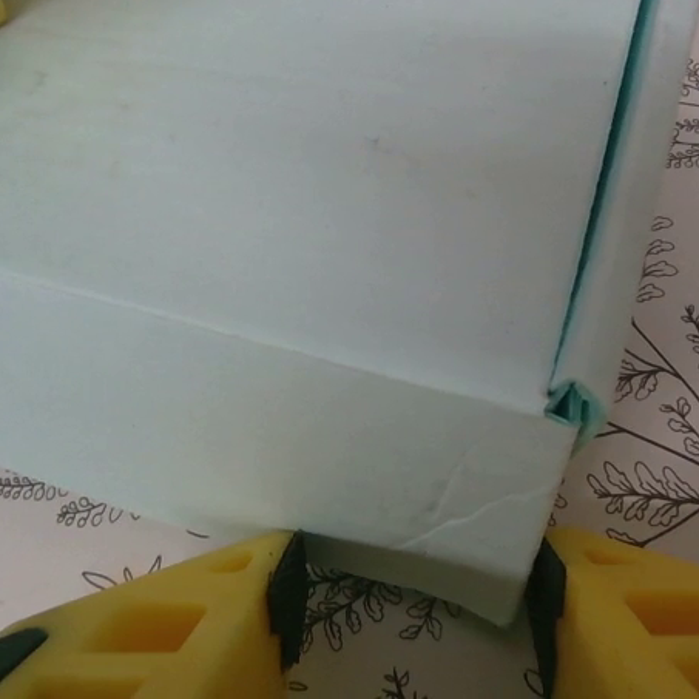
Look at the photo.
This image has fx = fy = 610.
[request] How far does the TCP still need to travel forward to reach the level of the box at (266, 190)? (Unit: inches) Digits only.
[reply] 0.5
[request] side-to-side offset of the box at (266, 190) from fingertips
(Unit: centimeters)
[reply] left: 2.0
